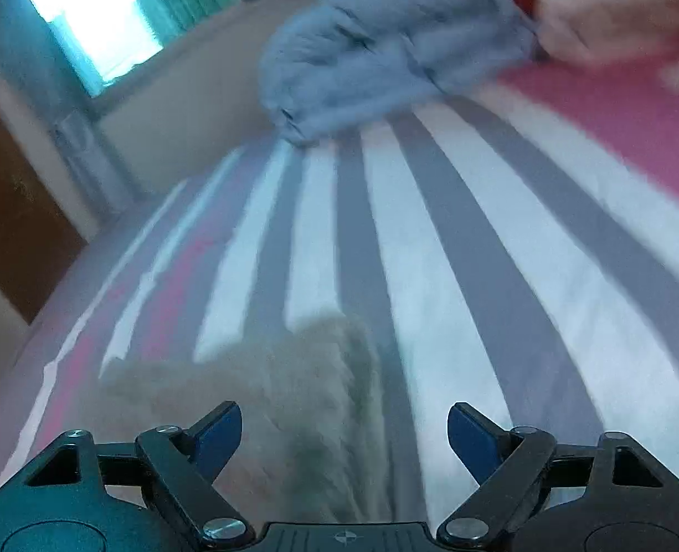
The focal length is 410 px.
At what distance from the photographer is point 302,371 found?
0.639 feet

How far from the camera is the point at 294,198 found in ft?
1.926

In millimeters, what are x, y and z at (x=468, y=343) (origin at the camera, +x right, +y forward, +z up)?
(83, 253, -42)

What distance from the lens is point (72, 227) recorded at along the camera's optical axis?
5.448ft

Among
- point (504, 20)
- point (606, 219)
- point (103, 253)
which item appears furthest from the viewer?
point (103, 253)

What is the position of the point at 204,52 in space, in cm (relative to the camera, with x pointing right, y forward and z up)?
(-51.5, 135.9, 86.4)

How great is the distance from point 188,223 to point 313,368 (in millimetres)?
653

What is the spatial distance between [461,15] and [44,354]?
100.2 cm

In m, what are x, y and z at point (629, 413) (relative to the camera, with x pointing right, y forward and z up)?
(0.149, 0.165, -0.067)

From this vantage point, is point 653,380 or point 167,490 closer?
point 167,490

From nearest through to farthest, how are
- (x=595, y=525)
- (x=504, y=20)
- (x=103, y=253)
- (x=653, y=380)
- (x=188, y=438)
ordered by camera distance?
(x=595, y=525) → (x=188, y=438) → (x=653, y=380) → (x=504, y=20) → (x=103, y=253)

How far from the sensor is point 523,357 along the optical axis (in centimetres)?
22.5

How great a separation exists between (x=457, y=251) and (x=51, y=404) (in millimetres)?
573

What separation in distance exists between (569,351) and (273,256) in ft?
1.121

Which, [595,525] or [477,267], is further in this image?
[477,267]

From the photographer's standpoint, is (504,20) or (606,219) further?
(504,20)

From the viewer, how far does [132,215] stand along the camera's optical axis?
1172 millimetres

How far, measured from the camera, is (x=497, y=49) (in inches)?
25.72

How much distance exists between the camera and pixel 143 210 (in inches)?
44.22

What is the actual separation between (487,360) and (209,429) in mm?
183

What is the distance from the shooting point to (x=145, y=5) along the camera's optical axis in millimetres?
1301

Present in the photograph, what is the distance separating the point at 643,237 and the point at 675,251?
2.9cm

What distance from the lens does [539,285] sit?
262mm
